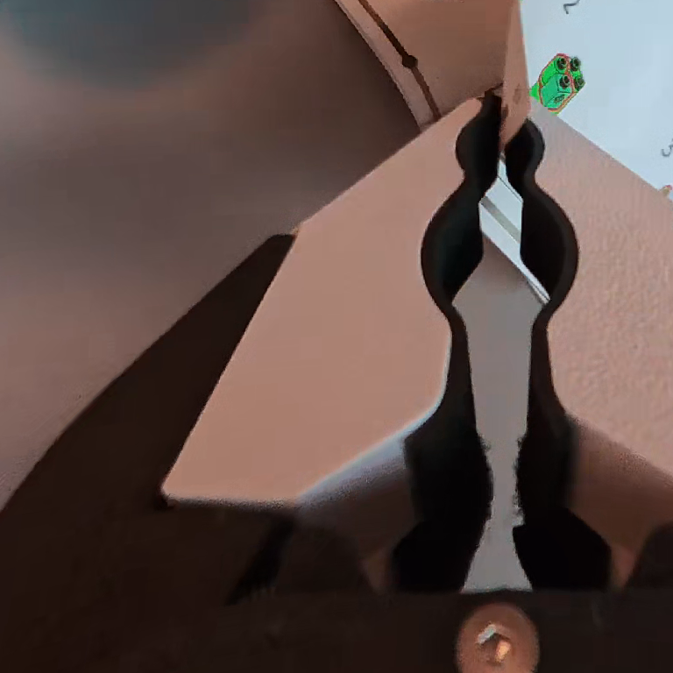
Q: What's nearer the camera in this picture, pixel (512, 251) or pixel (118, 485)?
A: pixel (118, 485)
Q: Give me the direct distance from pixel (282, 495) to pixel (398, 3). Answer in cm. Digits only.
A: 20.3
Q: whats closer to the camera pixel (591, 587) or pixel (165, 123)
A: pixel (591, 587)
